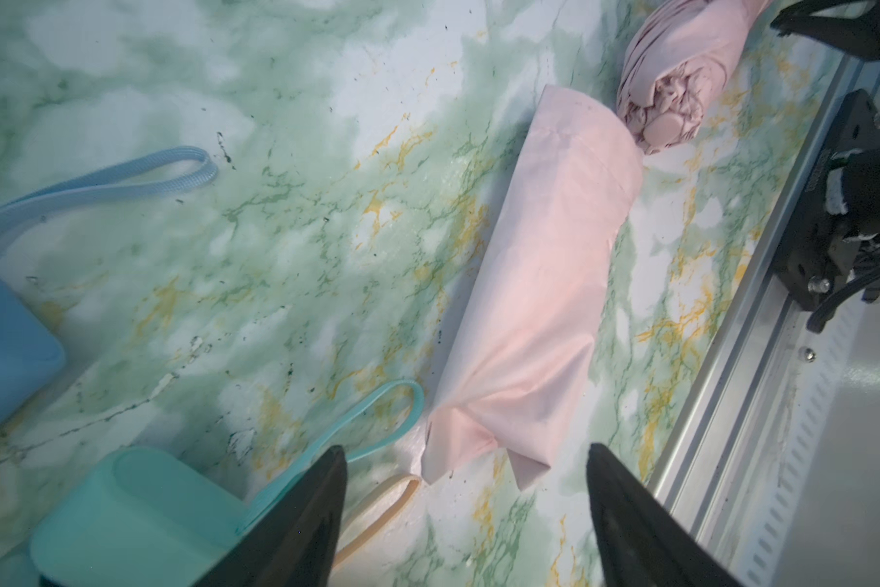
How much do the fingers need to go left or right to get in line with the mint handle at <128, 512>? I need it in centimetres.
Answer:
9.5 cm to the left
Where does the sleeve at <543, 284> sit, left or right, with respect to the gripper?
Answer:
Right
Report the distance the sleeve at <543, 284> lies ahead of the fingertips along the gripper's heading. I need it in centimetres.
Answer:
6.4 cm
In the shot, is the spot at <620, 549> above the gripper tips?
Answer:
No
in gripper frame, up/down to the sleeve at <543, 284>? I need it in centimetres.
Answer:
2.0 cm up
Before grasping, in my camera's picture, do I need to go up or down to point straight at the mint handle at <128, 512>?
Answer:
Down
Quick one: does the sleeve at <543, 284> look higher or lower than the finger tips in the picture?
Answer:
Higher
